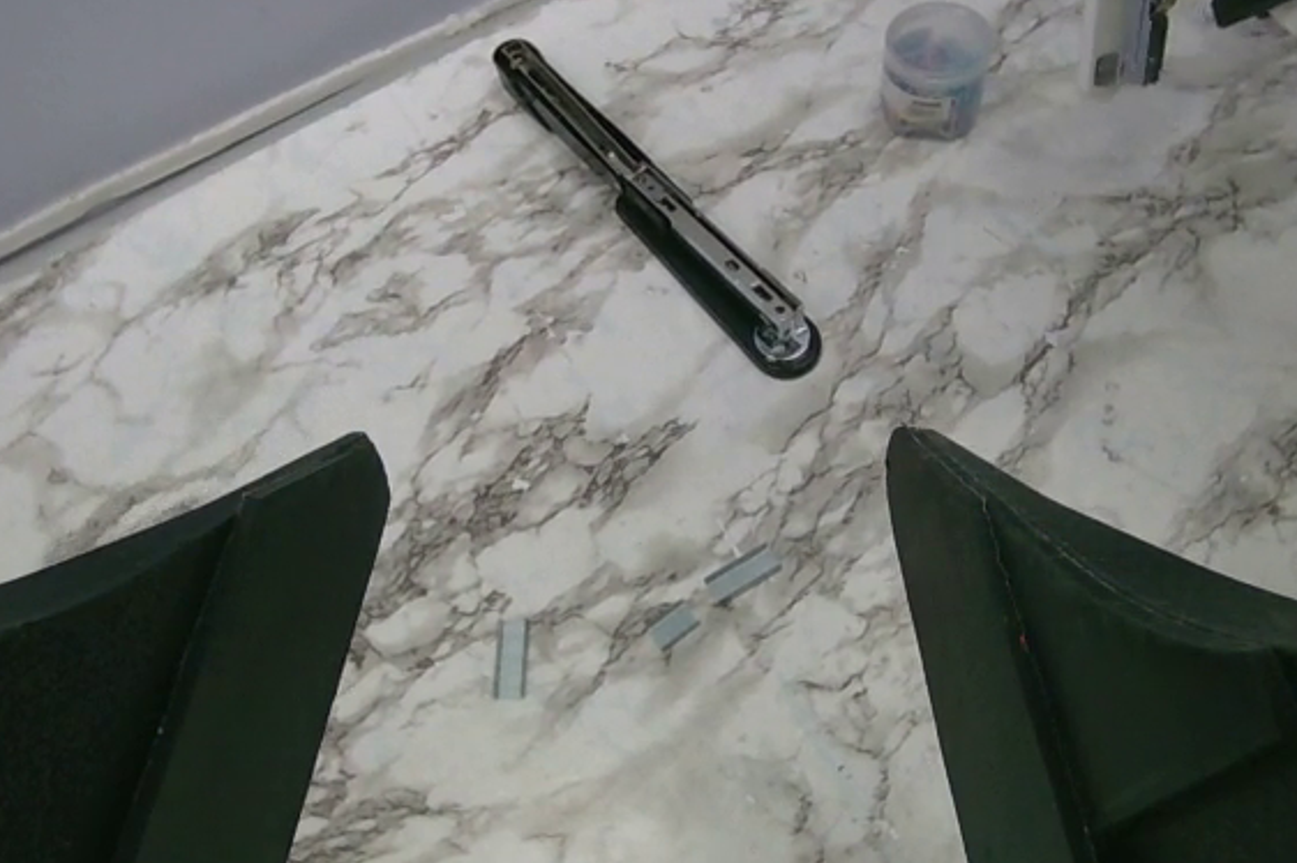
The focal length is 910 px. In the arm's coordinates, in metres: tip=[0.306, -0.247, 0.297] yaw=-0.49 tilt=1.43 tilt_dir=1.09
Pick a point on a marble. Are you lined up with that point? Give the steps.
Marble: pixel (1127, 289)
Where the gripper would land, going straight down: (725, 724)
Error right in the image ~ 0.219 m
Error up in the image ~ 0.204 m
Image right, in the arm's axes = (cos(yaw), sin(yaw)) = (cos(-0.49), sin(-0.49)) = (0.882, -0.471)
Image up, in the arm's axes = (-sin(yaw), cos(yaw)) = (0.471, 0.882)
Move = error right * image right + error up * image up = 0.219 * (0.882, -0.471) + 0.204 * (0.471, 0.882) = (0.289, 0.077) m
Target = tip + move = (0.306, -0.247) + (0.289, 0.077) = (0.595, -0.170) m
Length of the move = sqrt(0.289**2 + 0.077**2) = 0.299 m
Lined up (within 0.02 m)? 0.299 >= 0.02, so no
